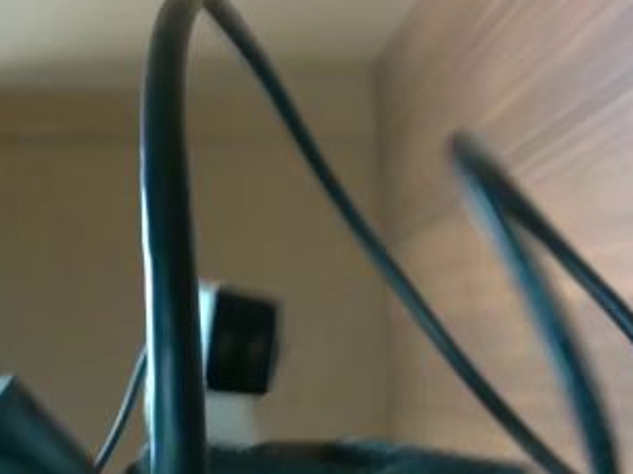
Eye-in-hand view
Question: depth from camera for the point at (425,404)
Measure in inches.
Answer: 33.7 inches.

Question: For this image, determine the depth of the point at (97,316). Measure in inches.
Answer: 36.0 inches.

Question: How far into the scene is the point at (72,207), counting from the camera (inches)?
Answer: 36.3 inches.

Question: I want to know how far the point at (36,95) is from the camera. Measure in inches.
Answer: 36.3 inches.

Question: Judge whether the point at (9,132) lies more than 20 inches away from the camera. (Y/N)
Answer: Y.

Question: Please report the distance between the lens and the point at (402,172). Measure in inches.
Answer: 37.0 inches.

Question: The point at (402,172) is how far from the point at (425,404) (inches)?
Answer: 11.9 inches.

